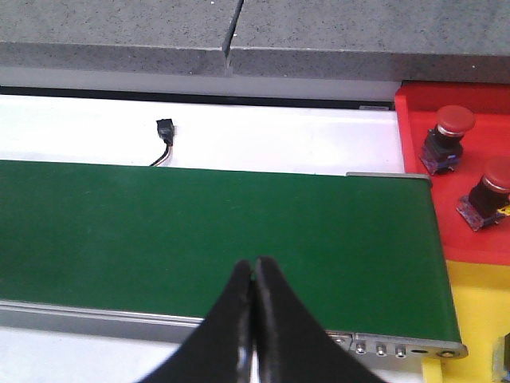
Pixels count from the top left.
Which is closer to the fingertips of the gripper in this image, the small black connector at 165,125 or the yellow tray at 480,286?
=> The yellow tray.
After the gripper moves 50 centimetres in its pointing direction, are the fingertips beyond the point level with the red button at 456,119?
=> Yes.
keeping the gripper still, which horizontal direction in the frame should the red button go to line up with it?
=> Left.
